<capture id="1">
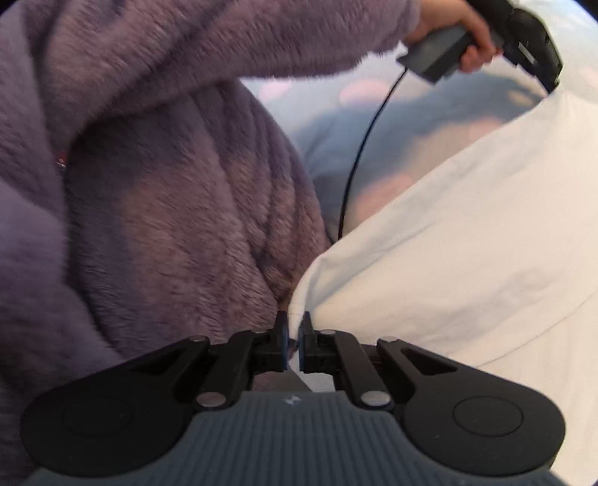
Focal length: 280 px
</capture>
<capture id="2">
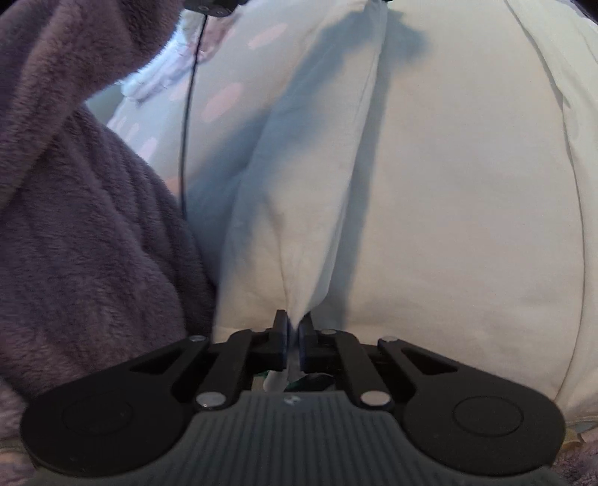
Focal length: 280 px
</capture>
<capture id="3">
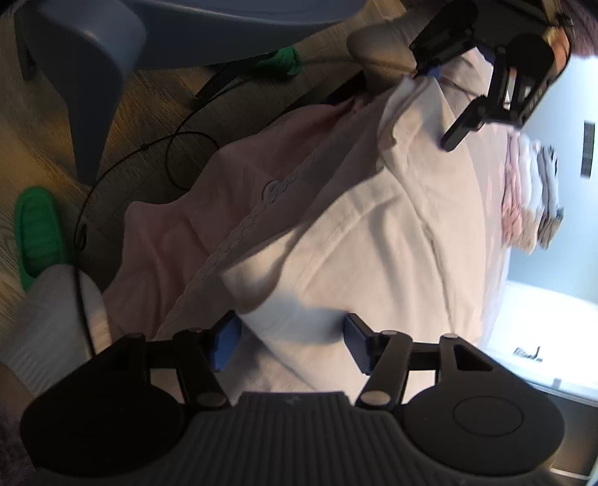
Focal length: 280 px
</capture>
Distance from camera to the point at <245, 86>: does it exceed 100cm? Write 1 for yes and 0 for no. 0
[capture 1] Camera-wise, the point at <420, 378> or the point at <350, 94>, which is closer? The point at <420, 378>
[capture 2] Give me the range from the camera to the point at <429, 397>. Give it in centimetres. 5.4cm
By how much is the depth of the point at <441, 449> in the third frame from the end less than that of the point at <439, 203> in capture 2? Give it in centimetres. 11.2cm
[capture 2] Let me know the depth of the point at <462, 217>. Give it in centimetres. 13.9cm
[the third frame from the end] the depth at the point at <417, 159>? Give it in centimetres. 23.9cm
